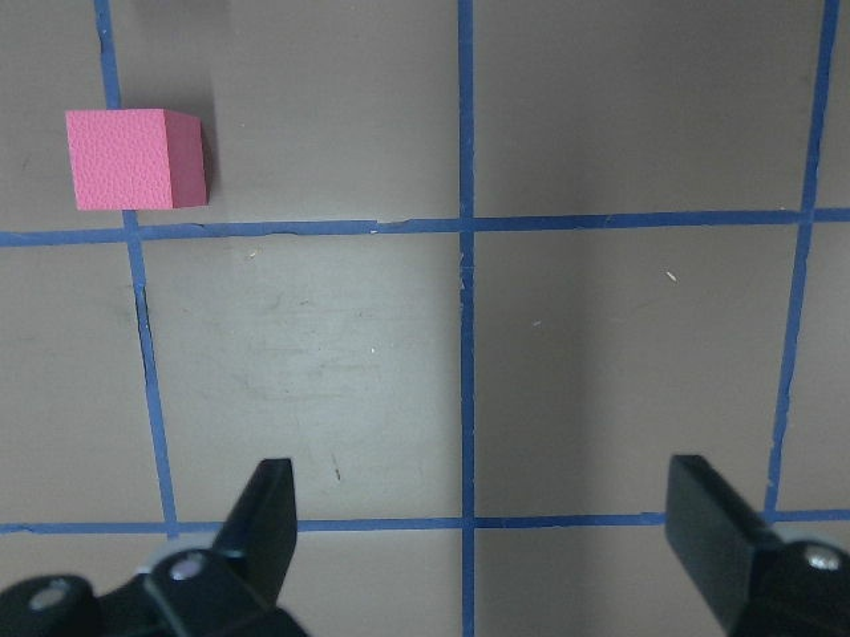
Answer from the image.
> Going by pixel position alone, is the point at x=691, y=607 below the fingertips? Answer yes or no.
Yes.
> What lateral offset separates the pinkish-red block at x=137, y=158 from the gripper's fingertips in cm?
With respect to the gripper tips, the lateral displacement of the pinkish-red block at x=137, y=158 is 19.7 centimetres left.
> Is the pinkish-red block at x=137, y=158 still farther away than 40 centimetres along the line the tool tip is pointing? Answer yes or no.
No
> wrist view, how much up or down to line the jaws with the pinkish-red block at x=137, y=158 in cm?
In the gripper's frame, the pinkish-red block at x=137, y=158's up/down displacement from the approach line is 8.7 centimetres up.
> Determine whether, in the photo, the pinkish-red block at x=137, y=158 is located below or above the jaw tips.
In the photo, the pinkish-red block at x=137, y=158 is above the jaw tips.
